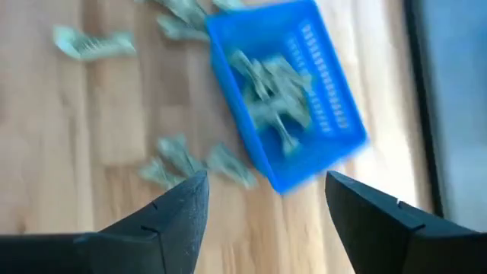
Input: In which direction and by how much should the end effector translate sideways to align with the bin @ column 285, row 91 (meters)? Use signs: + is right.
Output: 0.027
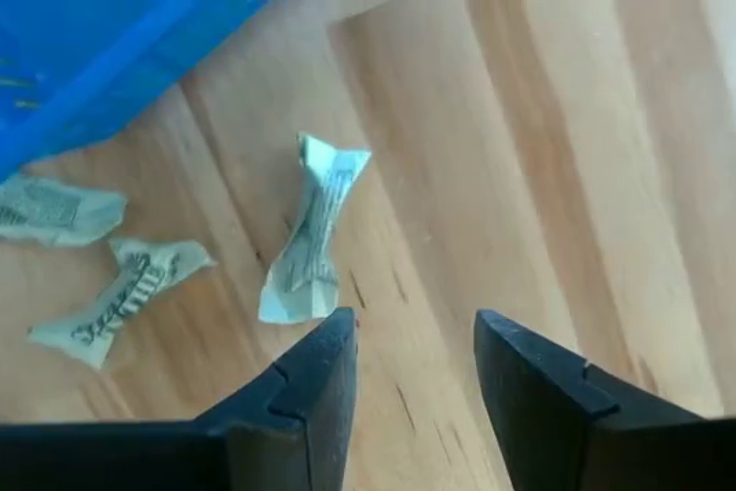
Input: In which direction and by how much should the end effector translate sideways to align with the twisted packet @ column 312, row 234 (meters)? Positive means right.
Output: -0.030
